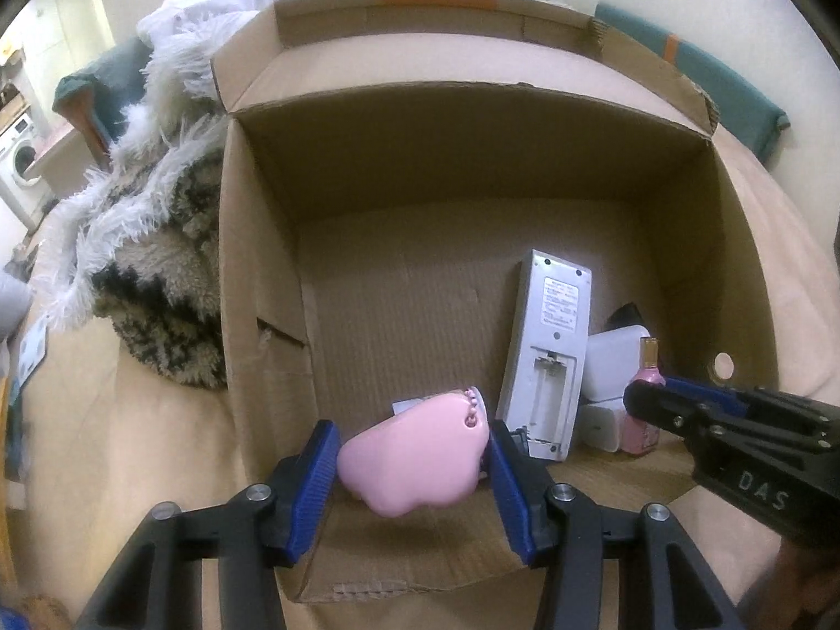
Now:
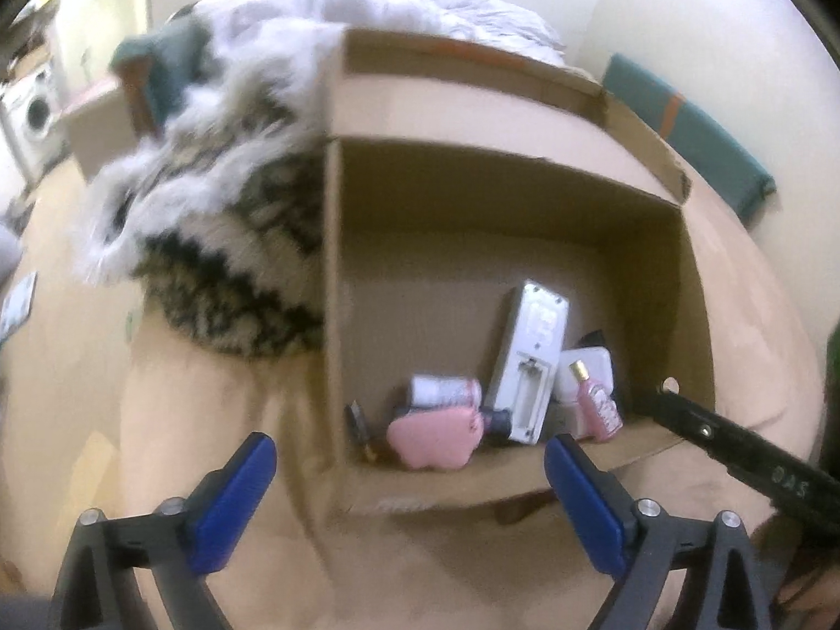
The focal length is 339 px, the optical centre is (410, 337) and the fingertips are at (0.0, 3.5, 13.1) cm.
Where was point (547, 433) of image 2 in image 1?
[581, 441]
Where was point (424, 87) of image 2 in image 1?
[367, 42]
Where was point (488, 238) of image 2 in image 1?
[479, 205]
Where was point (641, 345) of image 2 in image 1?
[685, 317]
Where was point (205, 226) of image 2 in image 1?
[141, 251]
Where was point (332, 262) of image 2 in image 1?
[230, 262]
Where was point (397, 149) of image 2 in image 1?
[311, 108]
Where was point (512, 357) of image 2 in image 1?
[525, 352]
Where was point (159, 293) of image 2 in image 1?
[120, 330]
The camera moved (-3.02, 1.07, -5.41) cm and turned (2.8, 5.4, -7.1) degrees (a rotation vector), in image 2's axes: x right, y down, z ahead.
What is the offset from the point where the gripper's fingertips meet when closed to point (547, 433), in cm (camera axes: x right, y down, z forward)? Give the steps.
In image 1: (581, 441)
Lens distortion: too large to triangulate
Depth by eye ~ 25.0 cm
Right of the camera ~ 11.1 cm
Down from the camera ~ 7.7 cm
From the fingertips = (right, down, depth) - fingertips = (11.1, 7.7, 25.0) - (0.0, 3.5, 13.1) = (11.1, 4.2, 11.9) cm
Between the fingers? no
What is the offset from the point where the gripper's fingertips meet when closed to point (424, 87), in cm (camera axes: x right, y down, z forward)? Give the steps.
In image 1: (367, 42)
Lens distortion: too large to triangulate
Depth by eye ~ 22.8 cm
Right of the camera ~ 1.2 cm
Down from the camera ~ -21.0 cm
From the fingertips = (right, down, depth) - fingertips = (1.2, -21.0, 22.8) - (0.0, 3.5, 13.1) = (1.2, -24.5, 9.7) cm
Between the fingers? no
